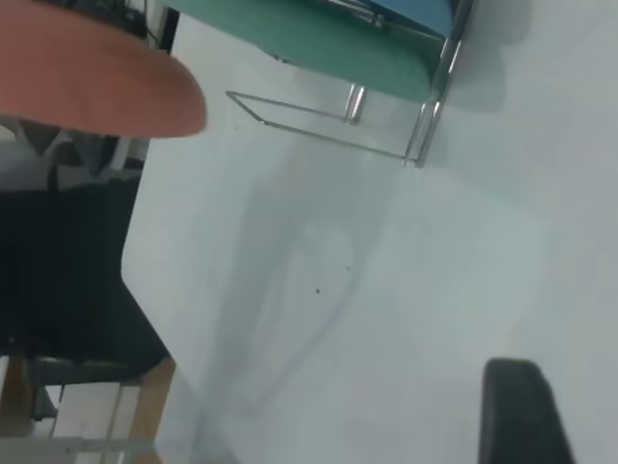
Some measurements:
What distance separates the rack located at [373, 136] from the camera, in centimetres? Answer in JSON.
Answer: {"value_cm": 55.5}
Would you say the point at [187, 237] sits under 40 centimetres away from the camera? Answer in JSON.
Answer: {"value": false}
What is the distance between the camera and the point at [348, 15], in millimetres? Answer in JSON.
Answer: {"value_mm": 447}
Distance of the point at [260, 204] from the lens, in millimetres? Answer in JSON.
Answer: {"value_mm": 690}
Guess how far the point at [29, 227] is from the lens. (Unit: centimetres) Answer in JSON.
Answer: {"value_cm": 178.2}
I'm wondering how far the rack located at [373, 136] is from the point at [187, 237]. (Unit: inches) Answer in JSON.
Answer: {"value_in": 12.5}
